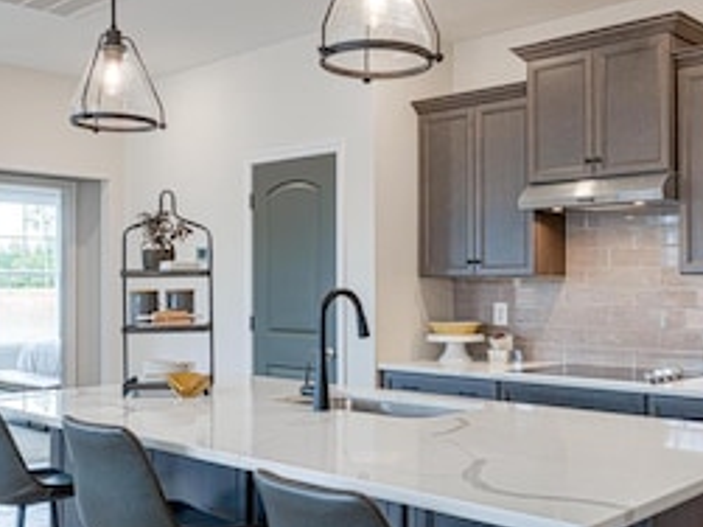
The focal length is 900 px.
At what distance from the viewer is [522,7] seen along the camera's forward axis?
4.66 meters

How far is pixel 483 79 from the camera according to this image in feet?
17.1

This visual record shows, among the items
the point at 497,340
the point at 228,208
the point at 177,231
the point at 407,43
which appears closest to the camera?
the point at 407,43

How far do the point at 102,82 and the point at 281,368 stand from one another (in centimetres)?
266

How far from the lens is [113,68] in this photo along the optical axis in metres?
3.21

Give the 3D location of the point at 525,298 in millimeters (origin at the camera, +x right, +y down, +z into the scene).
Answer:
(993, 199, 5021)

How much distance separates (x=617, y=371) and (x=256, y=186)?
8.47 feet

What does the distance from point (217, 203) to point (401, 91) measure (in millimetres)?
1597

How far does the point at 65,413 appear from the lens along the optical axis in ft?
9.61

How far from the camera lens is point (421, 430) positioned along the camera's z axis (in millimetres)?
2494

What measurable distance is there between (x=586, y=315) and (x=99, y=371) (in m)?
3.80

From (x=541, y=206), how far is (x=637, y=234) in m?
0.56

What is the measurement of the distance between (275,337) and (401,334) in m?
0.86

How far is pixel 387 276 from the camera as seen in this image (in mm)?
5065

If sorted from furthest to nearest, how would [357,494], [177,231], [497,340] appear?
[497,340]
[177,231]
[357,494]

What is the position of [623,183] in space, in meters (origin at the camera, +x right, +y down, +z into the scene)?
(1.24, -0.36, 4.02)

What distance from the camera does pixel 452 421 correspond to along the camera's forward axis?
2624 mm

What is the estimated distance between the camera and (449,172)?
16.5 feet

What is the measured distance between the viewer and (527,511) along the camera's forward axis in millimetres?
1604

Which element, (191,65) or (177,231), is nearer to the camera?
(177,231)

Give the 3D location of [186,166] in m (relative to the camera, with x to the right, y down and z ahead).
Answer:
(-1.11, -0.66, 6.35)

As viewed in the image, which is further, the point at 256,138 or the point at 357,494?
the point at 256,138

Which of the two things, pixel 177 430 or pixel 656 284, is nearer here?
pixel 177 430
